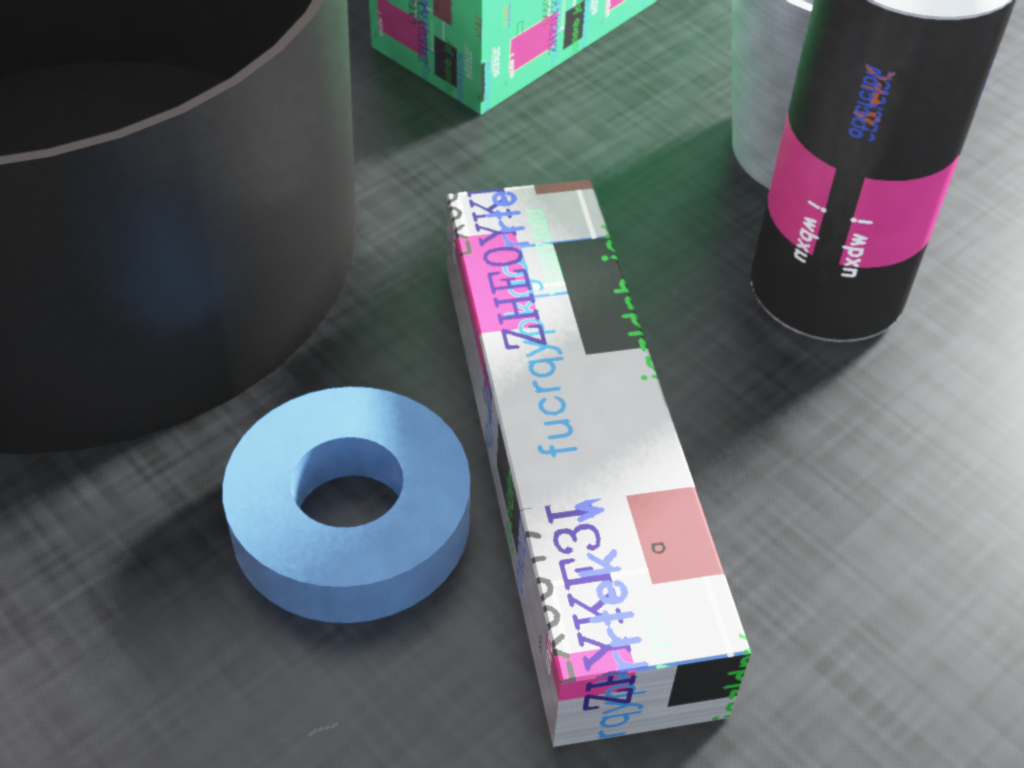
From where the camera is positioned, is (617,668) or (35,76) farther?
(35,76)

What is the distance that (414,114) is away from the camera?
0.52 m

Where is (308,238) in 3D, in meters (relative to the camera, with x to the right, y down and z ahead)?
(-0.063, -0.045, 0.418)

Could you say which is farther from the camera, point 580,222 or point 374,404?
point 580,222

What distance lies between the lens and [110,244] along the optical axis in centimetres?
35.7

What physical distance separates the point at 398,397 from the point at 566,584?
9.1 cm

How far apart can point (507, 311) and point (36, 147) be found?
0.676 feet

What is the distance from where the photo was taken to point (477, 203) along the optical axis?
0.44 m

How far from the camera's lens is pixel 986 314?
1.522 feet

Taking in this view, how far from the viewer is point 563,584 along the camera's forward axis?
0.35m

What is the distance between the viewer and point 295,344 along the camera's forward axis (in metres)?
0.44

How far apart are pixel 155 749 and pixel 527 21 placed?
0.30 meters

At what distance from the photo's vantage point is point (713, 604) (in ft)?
1.13

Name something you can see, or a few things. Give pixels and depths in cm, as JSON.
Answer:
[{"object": "box", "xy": [588, 471], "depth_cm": 37.1}]

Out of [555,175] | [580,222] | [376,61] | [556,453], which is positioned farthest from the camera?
[376,61]

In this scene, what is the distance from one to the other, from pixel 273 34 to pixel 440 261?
0.11 meters

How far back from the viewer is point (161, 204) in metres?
0.36

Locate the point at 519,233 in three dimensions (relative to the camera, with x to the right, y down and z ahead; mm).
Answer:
(2, -48, 430)
